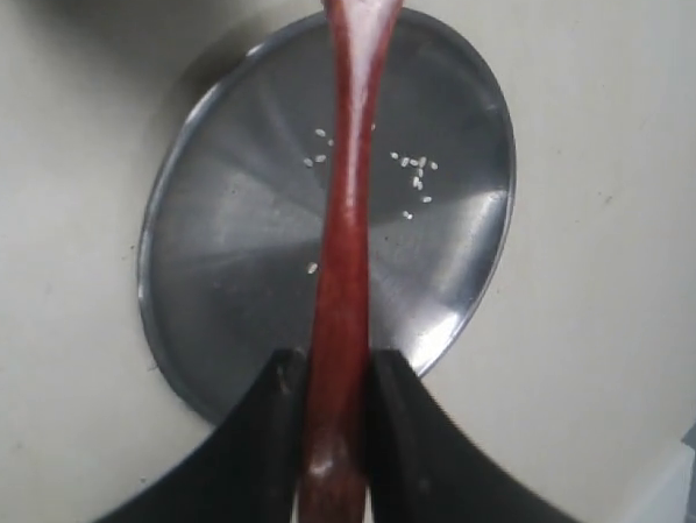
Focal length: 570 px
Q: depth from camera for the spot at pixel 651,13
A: about 36.5cm
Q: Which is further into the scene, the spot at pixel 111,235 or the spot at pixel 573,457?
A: the spot at pixel 573,457
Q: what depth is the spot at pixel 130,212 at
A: about 20.8cm
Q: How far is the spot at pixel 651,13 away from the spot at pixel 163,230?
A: about 33.8cm
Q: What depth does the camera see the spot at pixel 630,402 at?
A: about 57.4cm
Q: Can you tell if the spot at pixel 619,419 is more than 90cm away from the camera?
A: no
